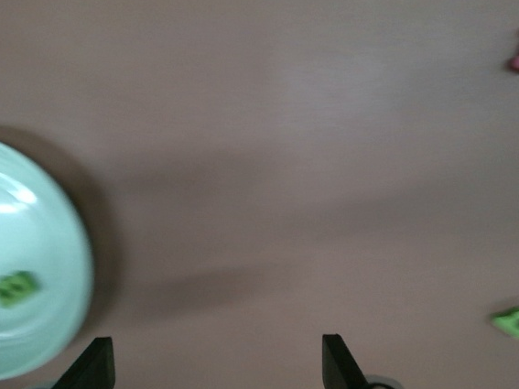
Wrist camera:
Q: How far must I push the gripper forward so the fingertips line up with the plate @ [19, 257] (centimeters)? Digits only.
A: 12.3
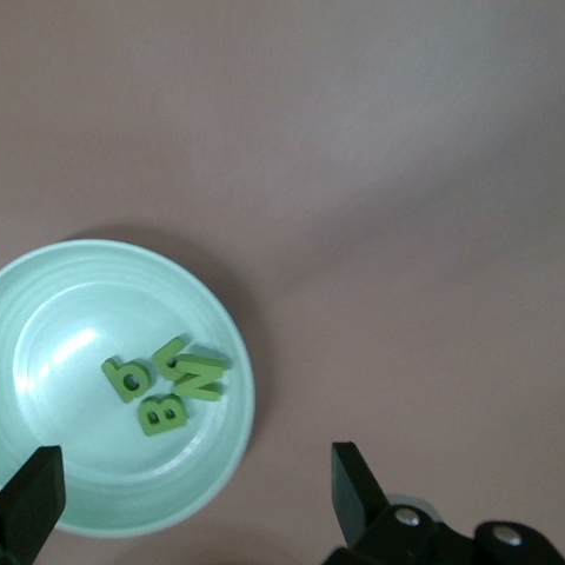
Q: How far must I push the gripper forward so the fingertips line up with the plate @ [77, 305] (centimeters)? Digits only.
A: 14.6
